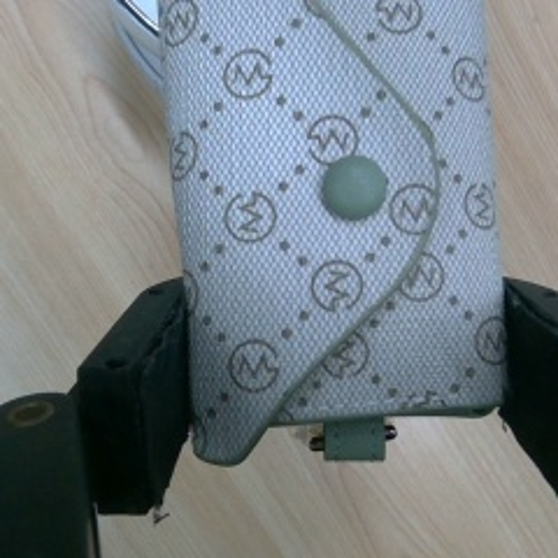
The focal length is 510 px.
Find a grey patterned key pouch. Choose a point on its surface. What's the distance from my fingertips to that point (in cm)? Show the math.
Where the fingertips would meet: pixel (343, 308), depth ≈ 11.2 cm
Grey patterned key pouch: pixel (326, 91), depth ≈ 8.1 cm
Forward = object depth - fingertip depth = 8.1 - 11.2 = -3.1 cm
Right of the fingertips ≈ -0.5 cm
Down from the fingertips ≈ -3.6 cm
Total distance = √(forward² + right² + down²) = √((-3.1)² + (-0.5)² + (-3.6)²) = 4.8 cm
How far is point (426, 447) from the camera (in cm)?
25.1
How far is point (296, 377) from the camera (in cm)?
8.1
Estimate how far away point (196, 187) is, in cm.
8.2
